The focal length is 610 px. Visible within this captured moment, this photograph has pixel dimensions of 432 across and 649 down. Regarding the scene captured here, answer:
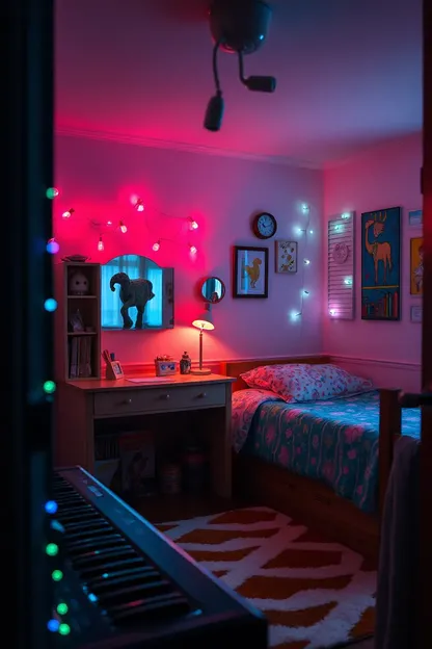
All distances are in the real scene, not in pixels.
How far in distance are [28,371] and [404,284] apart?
4.22 meters

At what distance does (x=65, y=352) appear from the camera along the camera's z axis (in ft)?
12.6

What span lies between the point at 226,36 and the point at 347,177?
2.55 meters

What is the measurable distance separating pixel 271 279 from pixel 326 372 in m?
0.93

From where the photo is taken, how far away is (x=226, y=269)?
4703 mm

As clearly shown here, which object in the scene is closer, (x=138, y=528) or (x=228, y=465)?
(x=138, y=528)

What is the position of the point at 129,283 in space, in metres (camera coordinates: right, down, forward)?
(-0.60, -0.28, 4.23)

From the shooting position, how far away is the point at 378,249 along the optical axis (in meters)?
4.66

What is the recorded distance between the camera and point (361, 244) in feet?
15.9

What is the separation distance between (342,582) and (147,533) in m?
1.95

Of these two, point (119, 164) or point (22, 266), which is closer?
point (22, 266)

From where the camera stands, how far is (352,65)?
10.2 ft

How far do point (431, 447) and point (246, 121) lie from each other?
122 inches

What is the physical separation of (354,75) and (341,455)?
202cm

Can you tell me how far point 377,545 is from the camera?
3010 millimetres

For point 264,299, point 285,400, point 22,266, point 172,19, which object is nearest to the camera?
point 22,266

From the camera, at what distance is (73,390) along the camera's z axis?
12.2 ft

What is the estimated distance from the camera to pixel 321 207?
5.19 metres

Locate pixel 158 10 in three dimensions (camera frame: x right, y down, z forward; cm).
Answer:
(-24, -131, 254)

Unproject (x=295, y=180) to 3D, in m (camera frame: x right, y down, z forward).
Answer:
(0.66, -1.19, 5.03)

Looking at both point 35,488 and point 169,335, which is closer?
point 35,488

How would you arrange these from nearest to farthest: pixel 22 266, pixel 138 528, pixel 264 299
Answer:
pixel 22 266 < pixel 138 528 < pixel 264 299

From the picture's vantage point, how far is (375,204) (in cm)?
470
